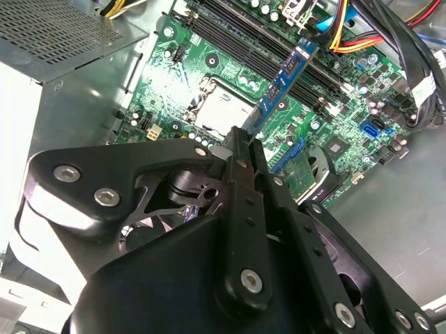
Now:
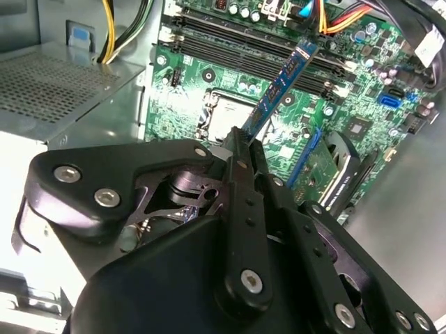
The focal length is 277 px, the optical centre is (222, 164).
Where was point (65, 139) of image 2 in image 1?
[60, 85]
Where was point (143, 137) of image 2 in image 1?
[128, 106]
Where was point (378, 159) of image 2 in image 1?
[346, 180]
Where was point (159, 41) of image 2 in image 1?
[172, 11]
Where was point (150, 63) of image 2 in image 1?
[154, 32]
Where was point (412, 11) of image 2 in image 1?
[418, 53]
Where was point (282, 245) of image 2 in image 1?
on the gripper
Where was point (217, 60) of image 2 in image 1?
[224, 47]
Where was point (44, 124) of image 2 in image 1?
[41, 62]
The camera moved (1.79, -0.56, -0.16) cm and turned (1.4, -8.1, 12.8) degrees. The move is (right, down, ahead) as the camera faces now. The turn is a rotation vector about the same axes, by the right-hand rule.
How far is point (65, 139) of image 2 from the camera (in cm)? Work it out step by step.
Match in image 1: (60, 85)
Lens distortion: small
Corrected for the turn = (60, 85) rotated by (-1.4, 8.1, -12.8) degrees = (98, 128)
Parallax in x = 98 − 65 = 33 px
Pixels from centre = 98 − 222 = -124 px
Depth = (focal length × move right − pixels from centre × move ahead) ÷ parallax = (277 × 1.79 − (-124) × (-0.16)) ÷ 33 = (495.83 − 19.84) ÷ 33 = 475.99 ÷ 33 = 14.4 cm
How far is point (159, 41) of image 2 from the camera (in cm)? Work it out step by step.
Match in image 1: (172, 11)
Lens distortion: small
Corrected for the turn = (172, 11) rotated by (-1.4, 8.1, -12.8) degrees = (181, 33)
Parallax in x = 181 − 159 = 22 px
Pixels from centre = 181 − 222 = -41 px
Depth = (focal length × move right − pixels from centre × move ahead) ÷ parallax = (277 × 1.79 − (-41) × (-0.16)) ÷ 22 = (495.83 − 6.56) ÷ 22 = 489.27 ÷ 22 = 22.2 cm
